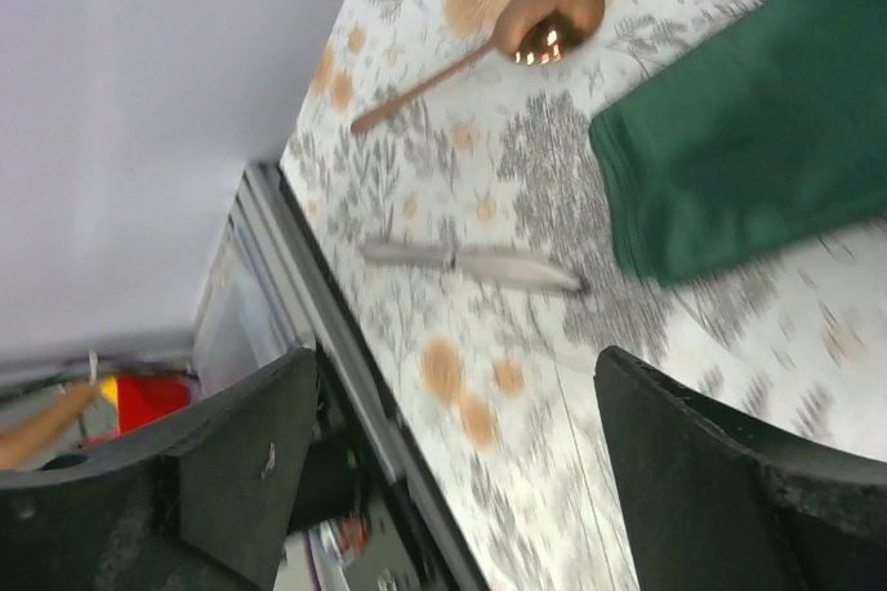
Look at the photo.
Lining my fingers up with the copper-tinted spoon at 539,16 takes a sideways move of 38 mm to the right.
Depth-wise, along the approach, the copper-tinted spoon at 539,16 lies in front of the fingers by 183 mm.
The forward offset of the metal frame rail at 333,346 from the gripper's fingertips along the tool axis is 166 mm.
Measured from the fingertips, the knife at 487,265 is 164 mm away.
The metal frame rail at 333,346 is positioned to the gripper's left.
